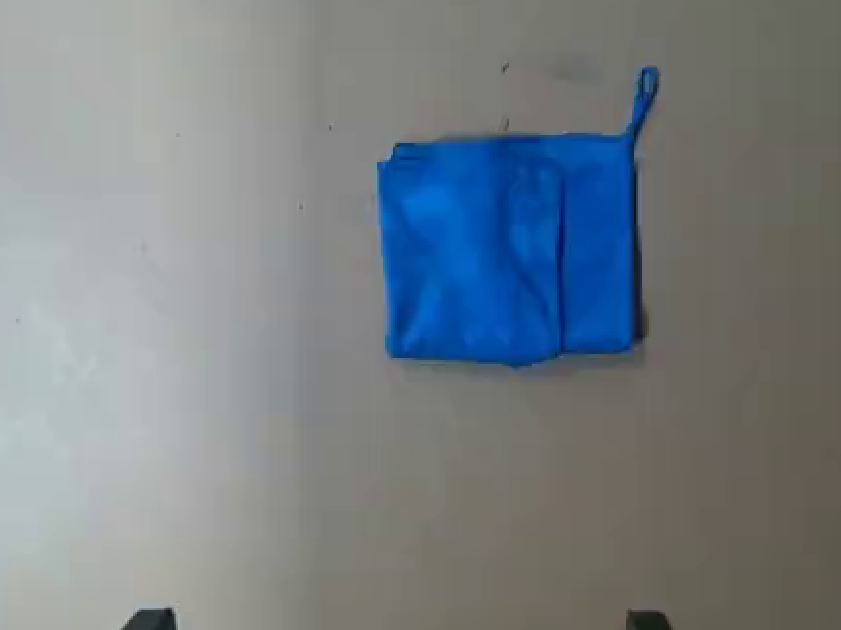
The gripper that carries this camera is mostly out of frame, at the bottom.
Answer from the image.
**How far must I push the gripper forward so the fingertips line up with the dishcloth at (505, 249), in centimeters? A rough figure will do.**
Roughly 36 centimeters ahead of the tips.

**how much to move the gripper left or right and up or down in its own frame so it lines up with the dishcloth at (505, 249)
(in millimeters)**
The in-plane displacement from the gripper axis to the dishcloth at (505, 249) amounts to 45 millimeters to the right and 83 millimeters up.

